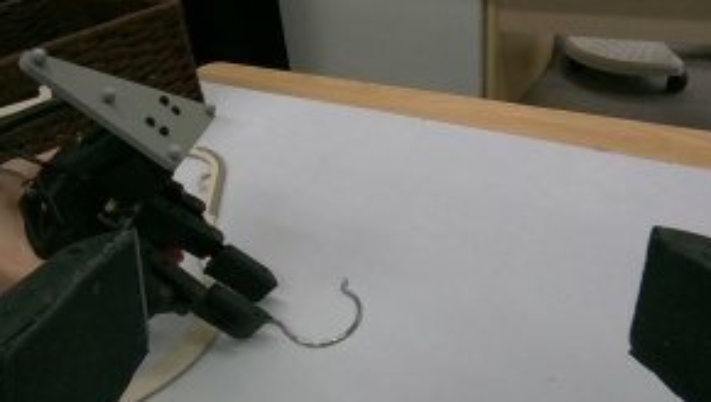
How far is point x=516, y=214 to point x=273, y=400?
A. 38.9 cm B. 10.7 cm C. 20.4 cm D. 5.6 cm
C
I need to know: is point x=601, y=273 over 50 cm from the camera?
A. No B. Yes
A
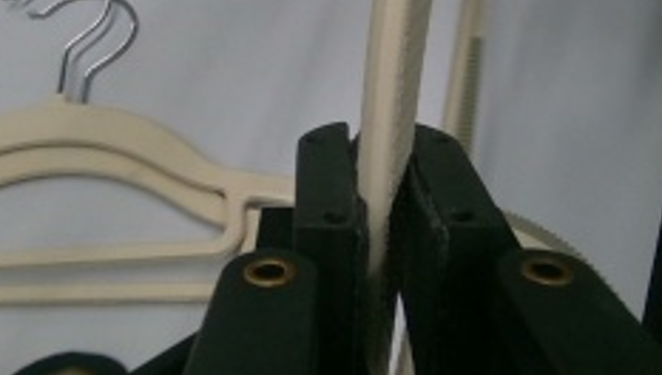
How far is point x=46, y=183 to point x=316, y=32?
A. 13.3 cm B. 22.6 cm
A
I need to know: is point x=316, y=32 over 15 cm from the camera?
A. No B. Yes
B
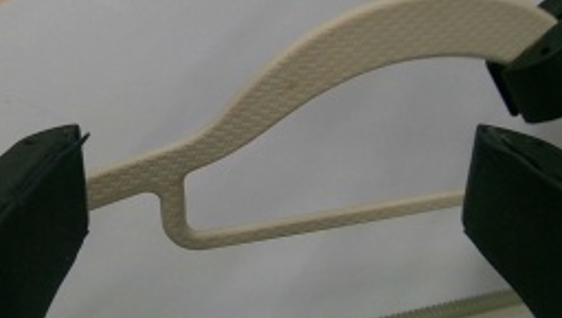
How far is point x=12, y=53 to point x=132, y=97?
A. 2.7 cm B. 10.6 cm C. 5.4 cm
B
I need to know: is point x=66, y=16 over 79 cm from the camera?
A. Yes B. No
B
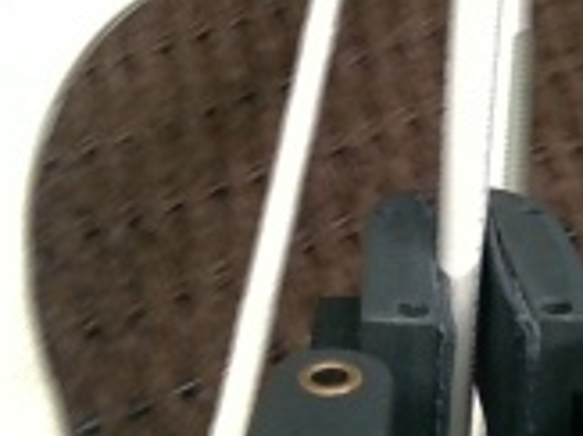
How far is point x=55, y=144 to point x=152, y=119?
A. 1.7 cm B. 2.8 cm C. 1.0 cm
B
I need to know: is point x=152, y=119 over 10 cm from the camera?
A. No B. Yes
B
